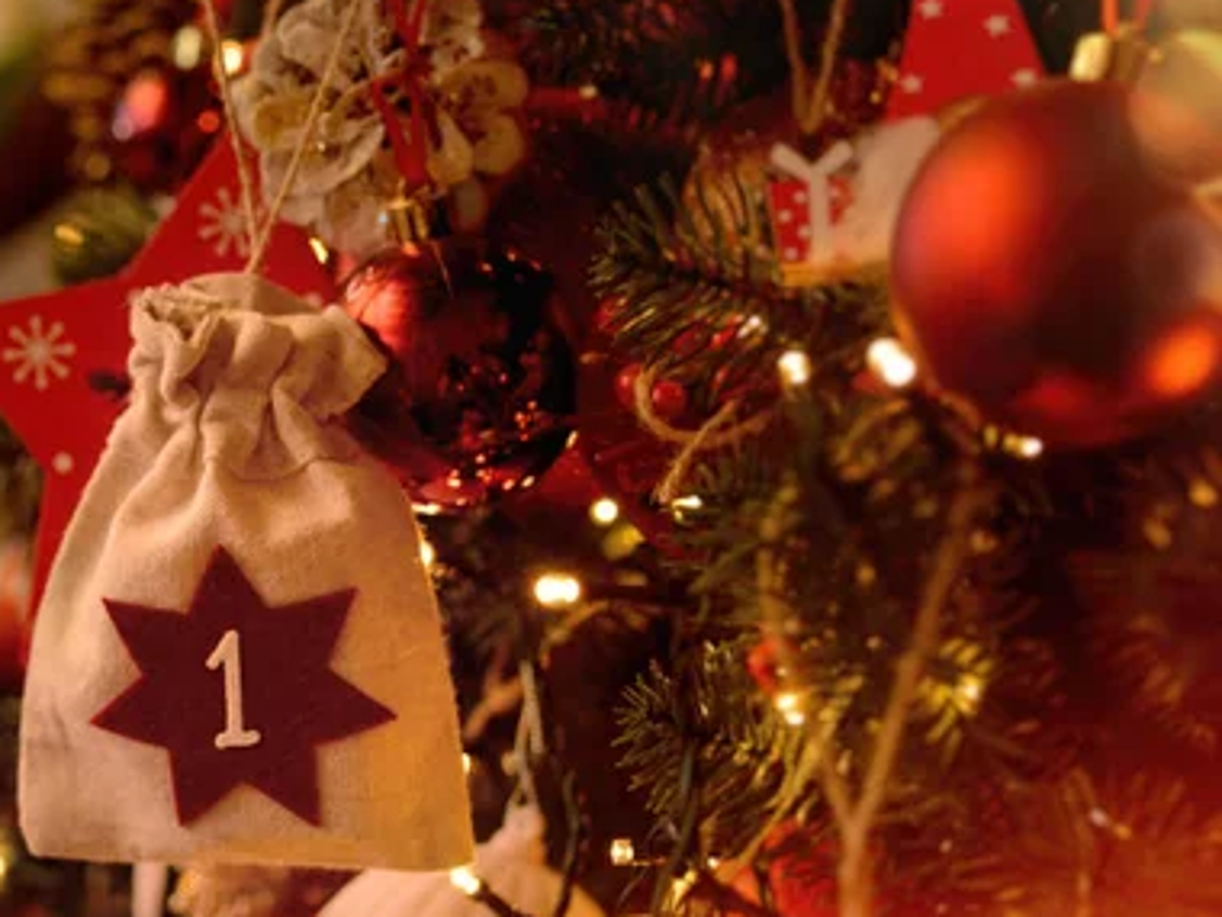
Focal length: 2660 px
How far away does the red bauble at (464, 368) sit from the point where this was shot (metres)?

About 0.632 m.

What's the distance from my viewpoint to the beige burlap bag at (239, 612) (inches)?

About 24.5 in.

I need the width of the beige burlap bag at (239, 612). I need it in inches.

About 3.6 in.

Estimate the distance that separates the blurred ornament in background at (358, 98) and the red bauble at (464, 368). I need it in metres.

About 0.089 m.

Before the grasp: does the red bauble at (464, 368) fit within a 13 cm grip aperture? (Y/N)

Y.

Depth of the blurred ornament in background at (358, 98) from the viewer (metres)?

About 0.680 m.

